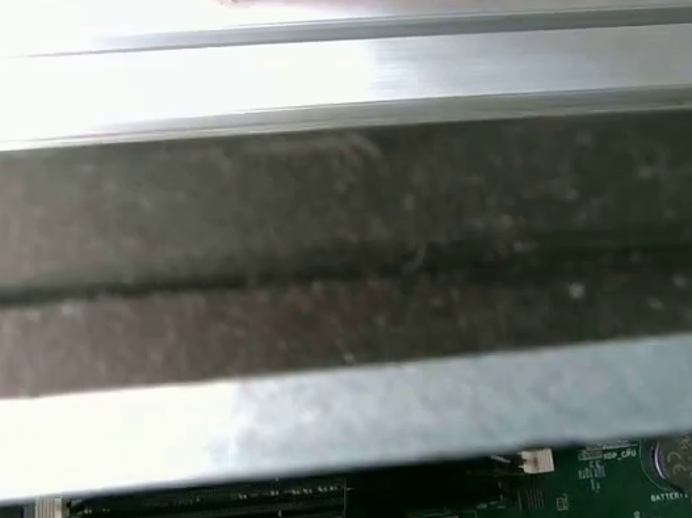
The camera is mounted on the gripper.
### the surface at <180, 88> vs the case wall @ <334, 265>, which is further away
surface at <180, 88>

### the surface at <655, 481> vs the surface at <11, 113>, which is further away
surface at <11, 113>

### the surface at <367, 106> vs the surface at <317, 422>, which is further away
surface at <367, 106>

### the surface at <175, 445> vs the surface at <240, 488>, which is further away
surface at <240, 488>

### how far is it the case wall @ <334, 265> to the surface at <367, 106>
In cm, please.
20.1

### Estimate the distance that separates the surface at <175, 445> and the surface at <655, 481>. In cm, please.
19.6

